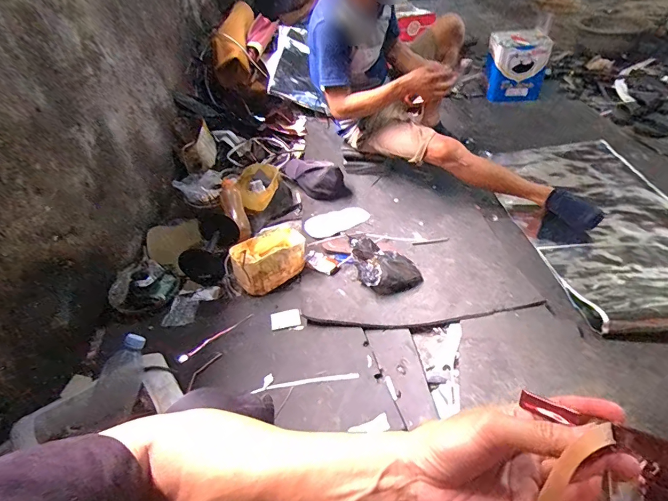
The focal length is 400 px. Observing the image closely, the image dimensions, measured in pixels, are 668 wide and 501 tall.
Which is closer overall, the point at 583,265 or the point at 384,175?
the point at 583,265

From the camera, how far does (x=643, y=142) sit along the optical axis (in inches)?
62.41

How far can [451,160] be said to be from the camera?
126.3 centimetres

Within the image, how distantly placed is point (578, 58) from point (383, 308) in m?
2.161

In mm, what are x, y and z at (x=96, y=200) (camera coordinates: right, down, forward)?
(-636, -135, 1065)

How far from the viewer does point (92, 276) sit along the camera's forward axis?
938 millimetres

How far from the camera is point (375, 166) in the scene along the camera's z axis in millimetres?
1510

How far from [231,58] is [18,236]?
1191 mm

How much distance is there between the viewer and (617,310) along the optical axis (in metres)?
0.893

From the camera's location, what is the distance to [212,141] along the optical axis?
1584 mm

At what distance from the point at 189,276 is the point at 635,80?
2.232 meters

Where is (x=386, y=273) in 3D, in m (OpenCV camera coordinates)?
(0.138, 0.060, 1.045)

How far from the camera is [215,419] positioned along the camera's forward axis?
33.6 cm

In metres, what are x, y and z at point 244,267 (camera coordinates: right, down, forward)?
(-0.222, 0.042, 0.985)

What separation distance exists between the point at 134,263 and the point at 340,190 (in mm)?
718

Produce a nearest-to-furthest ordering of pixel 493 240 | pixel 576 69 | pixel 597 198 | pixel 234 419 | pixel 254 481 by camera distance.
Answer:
pixel 254 481
pixel 234 419
pixel 493 240
pixel 597 198
pixel 576 69

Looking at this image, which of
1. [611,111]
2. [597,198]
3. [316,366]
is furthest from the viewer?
[611,111]

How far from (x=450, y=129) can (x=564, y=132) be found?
1.654ft

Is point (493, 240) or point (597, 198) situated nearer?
point (493, 240)

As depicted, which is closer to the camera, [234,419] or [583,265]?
[234,419]

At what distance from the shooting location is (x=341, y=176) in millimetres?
1426

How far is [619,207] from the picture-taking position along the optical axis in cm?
127.6

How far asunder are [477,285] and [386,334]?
285mm
